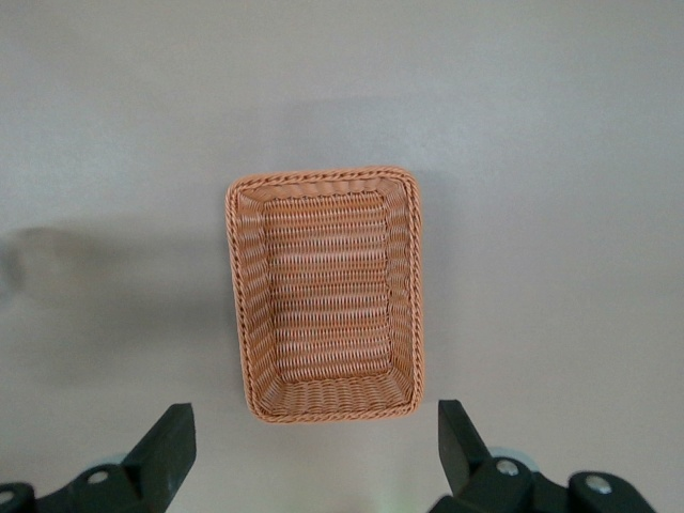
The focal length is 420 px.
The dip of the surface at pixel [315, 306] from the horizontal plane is 1 deg.
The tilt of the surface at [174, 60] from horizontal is 0 deg.
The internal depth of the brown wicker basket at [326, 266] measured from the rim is 6.1 cm.
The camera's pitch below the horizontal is 80 deg.
